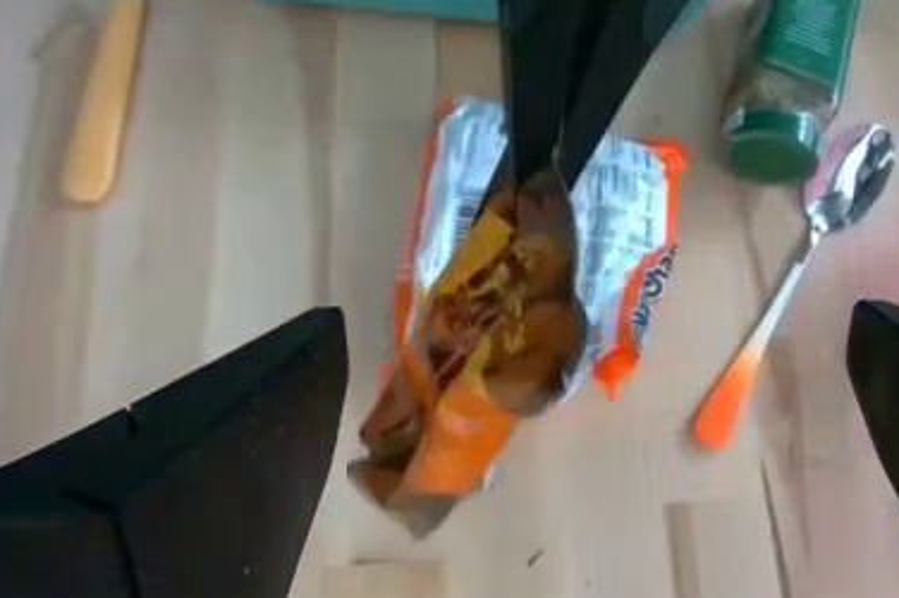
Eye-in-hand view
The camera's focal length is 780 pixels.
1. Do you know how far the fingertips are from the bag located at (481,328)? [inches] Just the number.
1.9
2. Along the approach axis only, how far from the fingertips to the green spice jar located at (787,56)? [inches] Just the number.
10.0
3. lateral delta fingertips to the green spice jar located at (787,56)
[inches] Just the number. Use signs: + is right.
3.8
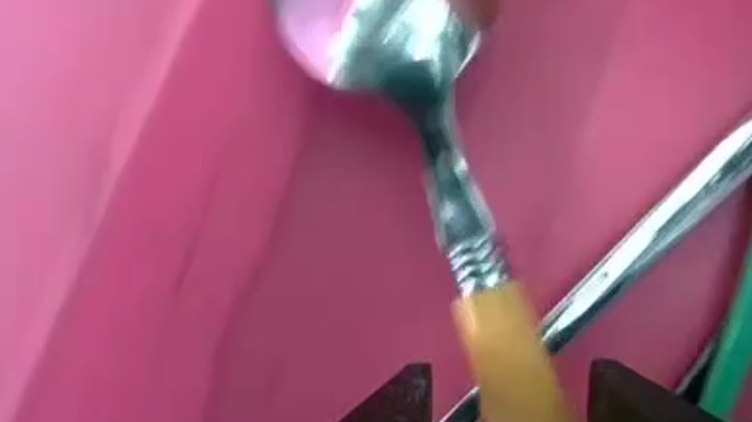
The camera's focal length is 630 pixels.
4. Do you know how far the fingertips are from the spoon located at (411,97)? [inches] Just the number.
2.1
